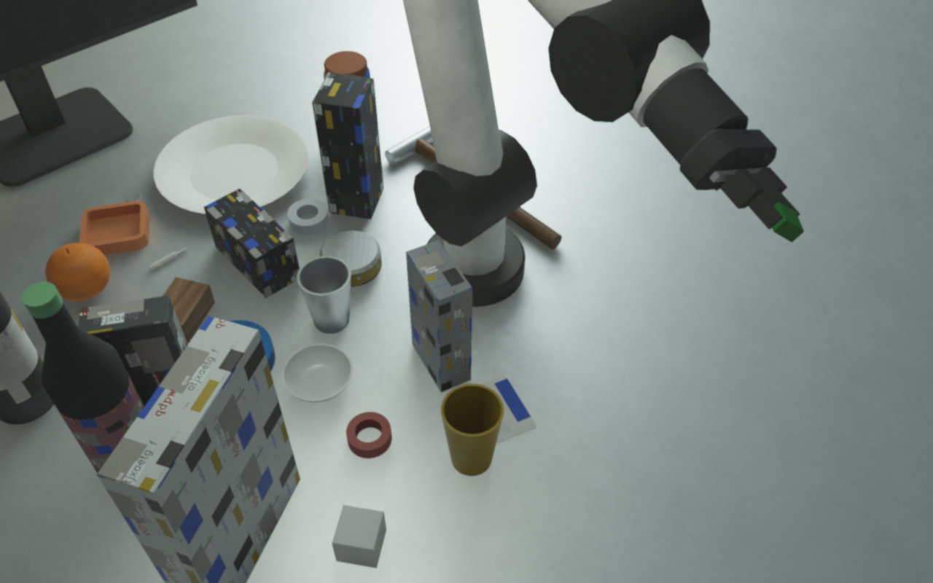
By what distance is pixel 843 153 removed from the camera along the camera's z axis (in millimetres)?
1396

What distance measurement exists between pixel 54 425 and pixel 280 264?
340 millimetres

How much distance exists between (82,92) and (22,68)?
169 mm

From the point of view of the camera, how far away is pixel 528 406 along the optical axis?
1.068 metres

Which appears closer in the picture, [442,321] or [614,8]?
[614,8]

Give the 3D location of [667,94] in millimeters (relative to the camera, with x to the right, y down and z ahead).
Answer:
(184, -181, 788)

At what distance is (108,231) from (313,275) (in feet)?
1.188

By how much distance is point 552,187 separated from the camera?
133.8 centimetres

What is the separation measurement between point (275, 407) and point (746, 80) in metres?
1.072

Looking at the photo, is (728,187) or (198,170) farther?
(198,170)

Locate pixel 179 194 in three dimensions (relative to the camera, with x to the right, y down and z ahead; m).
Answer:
(-0.434, -0.146, 1.301)

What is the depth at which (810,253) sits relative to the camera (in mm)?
1246

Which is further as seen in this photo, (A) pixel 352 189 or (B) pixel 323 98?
(A) pixel 352 189

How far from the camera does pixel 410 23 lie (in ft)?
3.113

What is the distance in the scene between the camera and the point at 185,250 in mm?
1240

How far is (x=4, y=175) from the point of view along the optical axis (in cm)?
133.5

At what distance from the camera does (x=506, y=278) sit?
116.4cm
